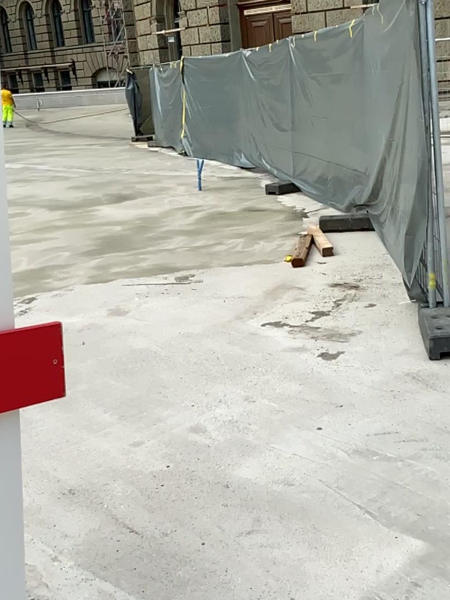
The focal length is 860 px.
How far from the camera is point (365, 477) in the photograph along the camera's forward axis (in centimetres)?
335

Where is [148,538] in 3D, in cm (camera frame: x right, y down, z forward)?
(-27, 85, 304)

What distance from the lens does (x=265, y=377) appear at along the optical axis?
4.50m

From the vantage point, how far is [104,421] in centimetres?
409

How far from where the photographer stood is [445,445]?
3.57 metres

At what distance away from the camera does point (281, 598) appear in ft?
8.60

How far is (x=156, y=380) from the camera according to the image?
14.9ft

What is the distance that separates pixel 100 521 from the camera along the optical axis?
10.4 ft

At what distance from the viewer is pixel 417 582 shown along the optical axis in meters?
2.64

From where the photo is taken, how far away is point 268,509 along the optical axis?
10.4 feet
